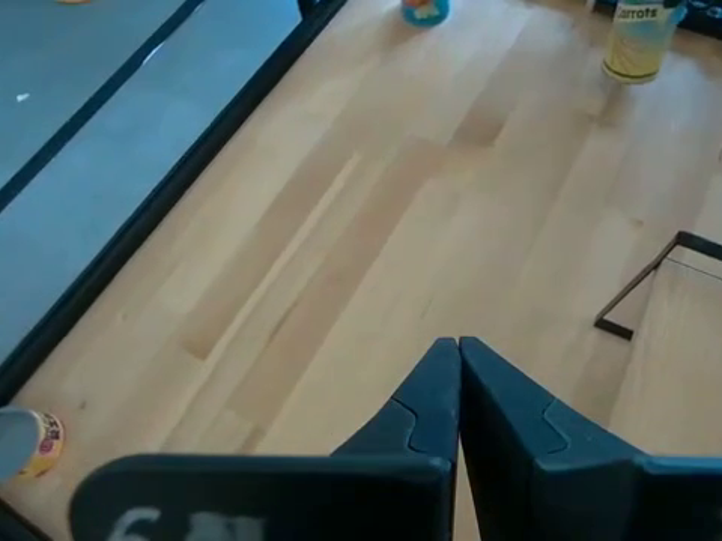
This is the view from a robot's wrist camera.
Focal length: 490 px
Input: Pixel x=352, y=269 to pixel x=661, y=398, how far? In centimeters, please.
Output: 31.5 cm
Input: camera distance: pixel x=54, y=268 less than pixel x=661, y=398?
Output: nope
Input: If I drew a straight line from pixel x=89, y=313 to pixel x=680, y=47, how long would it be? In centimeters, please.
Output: 77.5 cm
